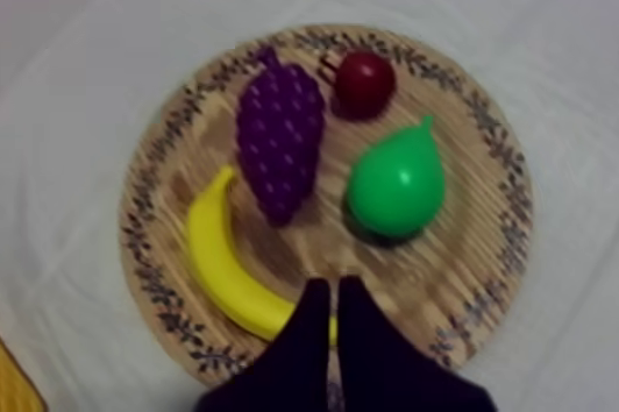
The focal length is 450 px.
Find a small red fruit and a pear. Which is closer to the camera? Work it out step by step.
Small red fruit: pixel (364, 83), depth ~ 33.5 cm
Pear: pixel (397, 184), depth ~ 28.8 cm
Depths: 28.8 < 33.5
Answer: pear
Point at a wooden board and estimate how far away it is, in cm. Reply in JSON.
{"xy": [499, 161], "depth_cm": 34.5}
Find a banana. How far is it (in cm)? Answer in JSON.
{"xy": [223, 260], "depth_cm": 30.1}
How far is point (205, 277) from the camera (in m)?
0.30
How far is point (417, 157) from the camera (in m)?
0.29
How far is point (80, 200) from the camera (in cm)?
36.9
